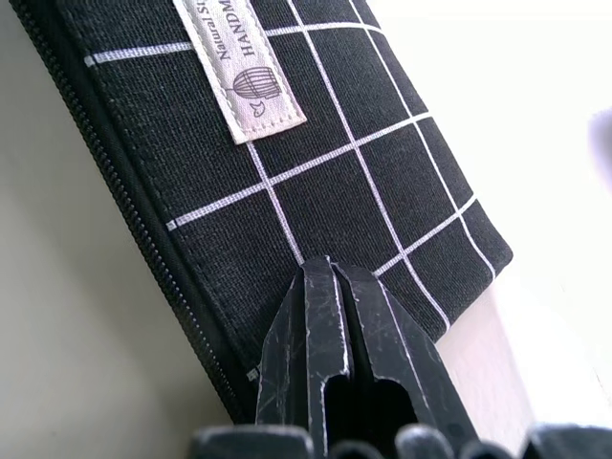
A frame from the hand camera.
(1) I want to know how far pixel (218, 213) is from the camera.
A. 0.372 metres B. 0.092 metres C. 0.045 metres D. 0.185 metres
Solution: B
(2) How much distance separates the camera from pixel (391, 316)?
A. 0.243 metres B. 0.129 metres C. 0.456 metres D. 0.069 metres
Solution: D
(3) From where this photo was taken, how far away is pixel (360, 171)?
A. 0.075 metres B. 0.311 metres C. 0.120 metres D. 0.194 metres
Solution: C
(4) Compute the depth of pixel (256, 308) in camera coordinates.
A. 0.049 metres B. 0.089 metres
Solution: B
